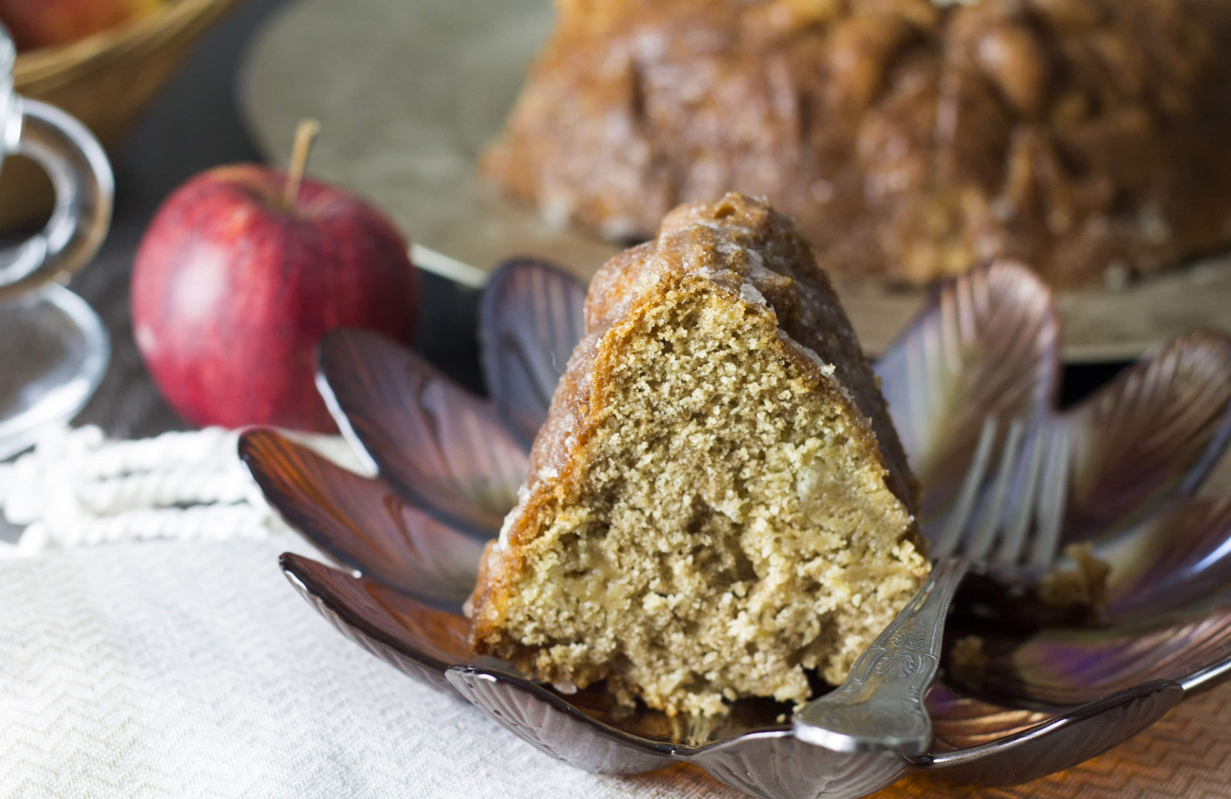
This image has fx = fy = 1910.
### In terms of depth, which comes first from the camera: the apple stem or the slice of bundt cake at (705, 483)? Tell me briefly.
The slice of bundt cake, I think.

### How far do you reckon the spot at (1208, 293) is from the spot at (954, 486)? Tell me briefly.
Around 17.0cm, point to point.

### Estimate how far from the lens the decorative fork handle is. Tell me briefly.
Depth: 32.5cm.

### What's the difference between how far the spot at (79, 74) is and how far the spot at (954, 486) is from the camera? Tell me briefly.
About 13.8cm further away.

